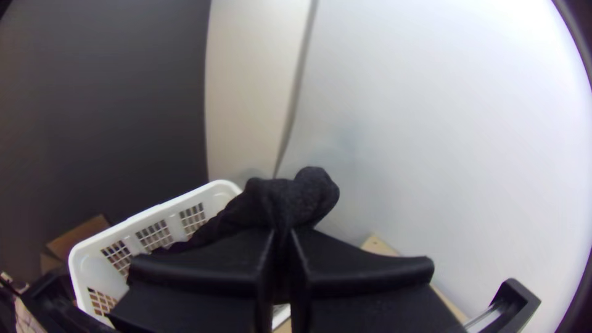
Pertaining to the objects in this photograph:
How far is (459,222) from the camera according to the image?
367 millimetres

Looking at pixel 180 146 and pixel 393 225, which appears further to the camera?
pixel 180 146

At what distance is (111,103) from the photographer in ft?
2.23

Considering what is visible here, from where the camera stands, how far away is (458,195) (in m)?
0.36

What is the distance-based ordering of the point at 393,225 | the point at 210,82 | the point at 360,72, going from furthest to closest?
the point at 210,82 → the point at 393,225 → the point at 360,72

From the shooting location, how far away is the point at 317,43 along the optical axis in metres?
0.48

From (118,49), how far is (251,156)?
0.77 m

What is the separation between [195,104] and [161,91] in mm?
209

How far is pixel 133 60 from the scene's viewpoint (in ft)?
2.15

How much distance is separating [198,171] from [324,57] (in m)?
1.08

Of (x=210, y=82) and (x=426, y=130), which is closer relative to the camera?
(x=426, y=130)

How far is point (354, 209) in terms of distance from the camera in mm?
594

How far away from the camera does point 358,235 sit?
24.22 inches

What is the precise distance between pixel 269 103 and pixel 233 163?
17.07 inches

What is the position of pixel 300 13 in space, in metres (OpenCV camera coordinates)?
(0.052, -0.431, 0.468)

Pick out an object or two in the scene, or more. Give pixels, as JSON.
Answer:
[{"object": "dark cloth", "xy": [292, 197]}]

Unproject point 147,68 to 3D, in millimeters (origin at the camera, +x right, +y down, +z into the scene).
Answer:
(-592, -450, 725)

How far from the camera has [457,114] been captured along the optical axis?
12.16 inches
